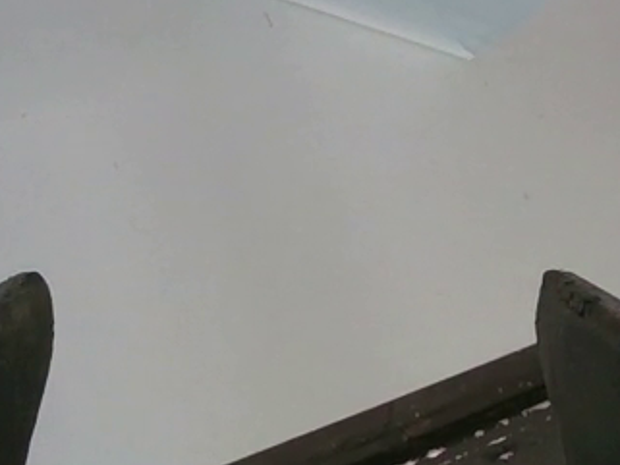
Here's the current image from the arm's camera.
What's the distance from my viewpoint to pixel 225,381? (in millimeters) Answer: 465 mm.
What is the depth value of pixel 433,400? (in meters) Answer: 0.497 m.
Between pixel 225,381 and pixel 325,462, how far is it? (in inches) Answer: 2.9 in.
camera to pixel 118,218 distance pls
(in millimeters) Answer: 459 mm.
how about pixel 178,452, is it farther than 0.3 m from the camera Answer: Yes.
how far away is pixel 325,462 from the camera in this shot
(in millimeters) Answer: 475 mm.
